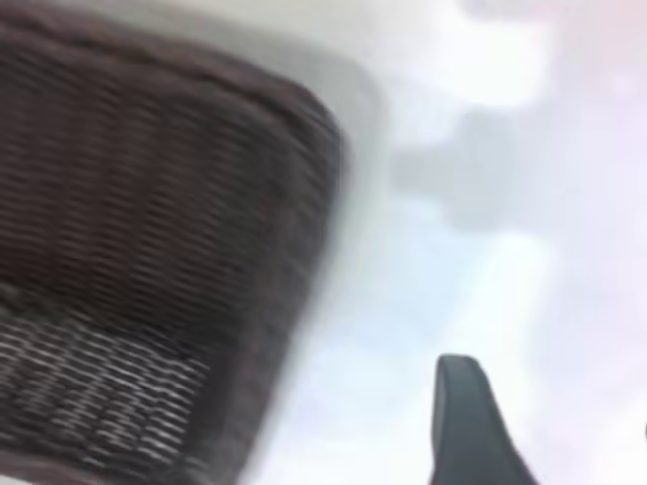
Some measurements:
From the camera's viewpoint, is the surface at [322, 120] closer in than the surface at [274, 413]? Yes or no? yes
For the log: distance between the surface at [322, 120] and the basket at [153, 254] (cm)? 11.6
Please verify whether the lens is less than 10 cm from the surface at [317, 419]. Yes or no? no
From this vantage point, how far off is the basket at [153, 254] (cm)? 32.9
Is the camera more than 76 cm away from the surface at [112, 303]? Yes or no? no
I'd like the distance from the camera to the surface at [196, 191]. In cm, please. 31.4
